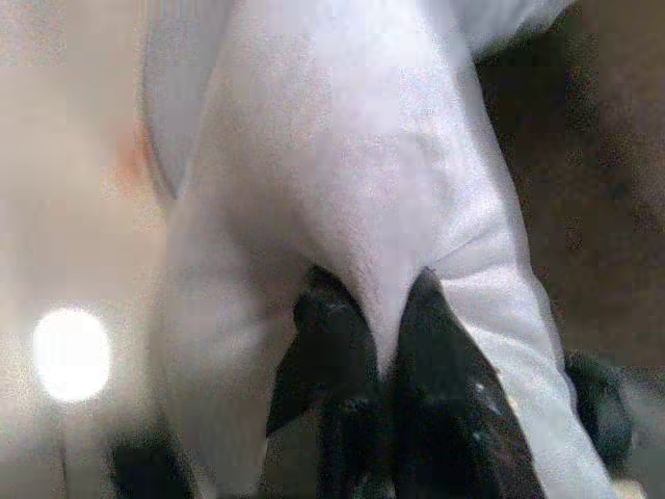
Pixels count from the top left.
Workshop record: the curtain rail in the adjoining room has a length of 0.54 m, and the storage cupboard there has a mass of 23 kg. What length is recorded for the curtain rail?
The recorded length of the curtain rail is 0.54 m.
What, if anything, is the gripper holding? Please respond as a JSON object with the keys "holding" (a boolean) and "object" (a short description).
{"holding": true, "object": "soft, pale fabric item"}
how far is the grey pillow seen at (342,156) from the spot at pixel (489,327) in real life
No need to be exact.
They're about 0.06 m apart.
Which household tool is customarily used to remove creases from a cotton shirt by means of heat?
A clothes iron
Distance of the spot at pixel (645,231) from the lens? No need to be exact.
Around 0.31 m.
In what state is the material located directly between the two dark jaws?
Pinched together
Which of the grey pillow seen at (342,156) and the spot at pixel (613,99) is the camera farther from?
The spot at pixel (613,99).
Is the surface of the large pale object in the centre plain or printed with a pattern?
Plain, without a printed pattern
How far does the spot at pixel (406,181) lie from the point of view of this shot? No need to be exact.
Its depth is about 0.08 m.
